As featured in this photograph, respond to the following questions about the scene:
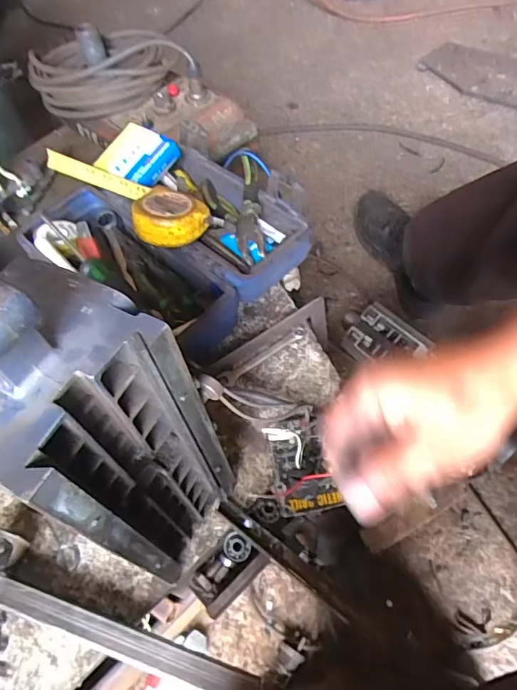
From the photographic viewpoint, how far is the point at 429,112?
1.197 metres

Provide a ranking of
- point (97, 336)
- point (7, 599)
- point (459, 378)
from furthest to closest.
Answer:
point (7, 599)
point (459, 378)
point (97, 336)

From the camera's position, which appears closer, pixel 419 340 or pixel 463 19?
pixel 419 340

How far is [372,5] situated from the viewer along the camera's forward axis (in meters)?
1.496

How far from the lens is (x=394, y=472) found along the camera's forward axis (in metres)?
0.280

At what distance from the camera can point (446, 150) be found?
3.670ft

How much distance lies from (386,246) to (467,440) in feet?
2.277

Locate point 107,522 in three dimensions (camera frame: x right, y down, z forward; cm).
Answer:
(-8.2, 9.6, 26.9)

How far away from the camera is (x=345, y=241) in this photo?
102.5 centimetres

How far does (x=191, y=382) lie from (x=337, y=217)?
845mm

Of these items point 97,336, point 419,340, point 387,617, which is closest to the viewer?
point 97,336

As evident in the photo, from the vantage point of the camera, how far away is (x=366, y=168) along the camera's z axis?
1119 millimetres

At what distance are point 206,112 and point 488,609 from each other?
0.829 metres

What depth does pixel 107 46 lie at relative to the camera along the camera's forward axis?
33.81 inches

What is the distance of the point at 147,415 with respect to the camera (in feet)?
0.972

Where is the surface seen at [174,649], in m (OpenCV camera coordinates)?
(-0.066, 0.237, 0.385)

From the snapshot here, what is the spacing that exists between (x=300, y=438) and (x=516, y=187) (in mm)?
393

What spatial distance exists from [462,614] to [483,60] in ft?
4.245

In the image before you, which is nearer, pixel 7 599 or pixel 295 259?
pixel 7 599

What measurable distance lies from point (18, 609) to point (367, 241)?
31.96 inches

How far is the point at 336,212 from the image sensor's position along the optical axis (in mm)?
1067

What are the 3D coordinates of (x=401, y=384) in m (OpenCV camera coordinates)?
(0.083, 0.023, 0.287)
